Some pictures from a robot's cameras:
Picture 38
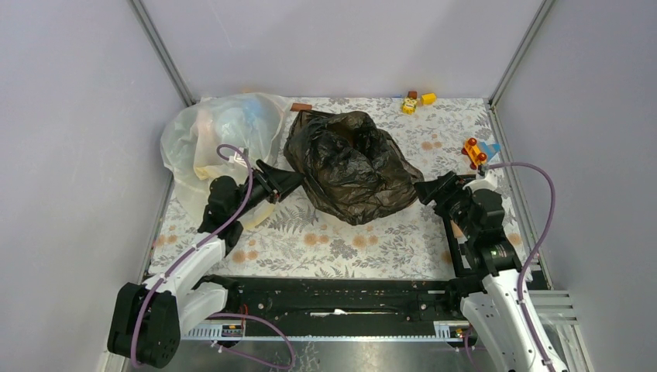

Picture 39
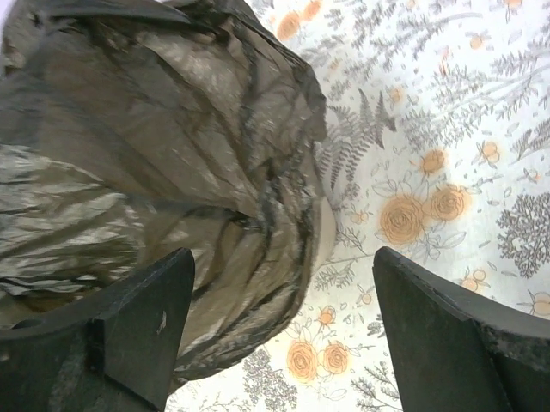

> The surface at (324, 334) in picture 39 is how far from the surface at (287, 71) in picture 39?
0.244 m
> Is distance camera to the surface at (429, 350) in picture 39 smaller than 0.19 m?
yes
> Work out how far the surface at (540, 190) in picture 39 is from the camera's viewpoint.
0.254 m
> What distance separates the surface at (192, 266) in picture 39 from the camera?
0.146 m
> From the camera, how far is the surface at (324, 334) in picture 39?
0.356 m
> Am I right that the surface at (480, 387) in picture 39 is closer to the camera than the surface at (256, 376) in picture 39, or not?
yes
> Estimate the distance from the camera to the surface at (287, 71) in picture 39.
0.239 m
